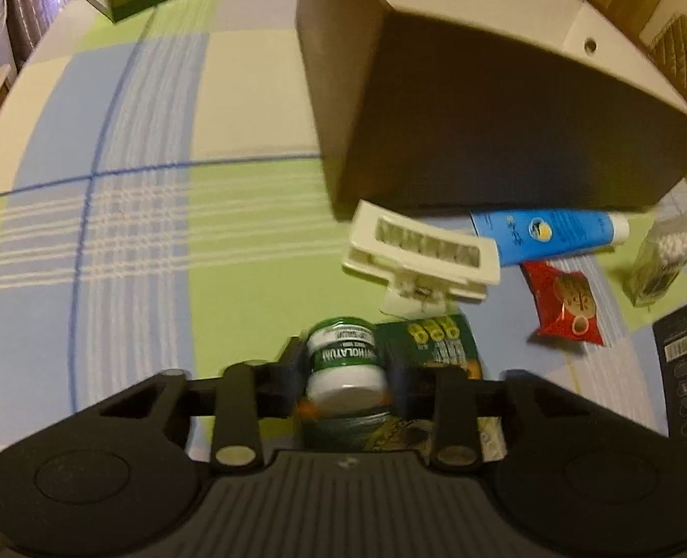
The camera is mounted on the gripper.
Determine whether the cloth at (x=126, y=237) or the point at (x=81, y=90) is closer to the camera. The cloth at (x=126, y=237) is closest.
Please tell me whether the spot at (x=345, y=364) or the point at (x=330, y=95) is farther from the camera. The point at (x=330, y=95) is the more distant one.
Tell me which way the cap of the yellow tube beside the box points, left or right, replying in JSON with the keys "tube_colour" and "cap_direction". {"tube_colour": "blue, not yellow", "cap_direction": "right"}
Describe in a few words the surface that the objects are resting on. A table with a checked cloth
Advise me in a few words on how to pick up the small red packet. Pinch it gently by an edge
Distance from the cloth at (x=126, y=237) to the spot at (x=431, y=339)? Around 17.7 cm, point to point.
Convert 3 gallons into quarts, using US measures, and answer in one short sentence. Three US gallons is 12 quarts.
